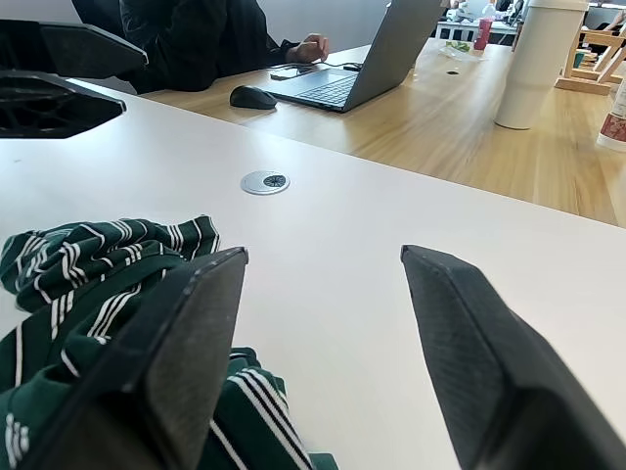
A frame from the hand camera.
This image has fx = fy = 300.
Between the mouse at pixel 252,96 and the striped cloth at pixel 99,265, the greater distance from the camera belongs to the mouse.
Comparing the point at 610,194 with the point at 367,105, the object at greater depth is the point at 367,105.
For the point at 116,103 versus the point at 599,176, closer to the camera is the point at 116,103.
From the viewpoint of this photo, the point at 206,410 is 3 inches away.
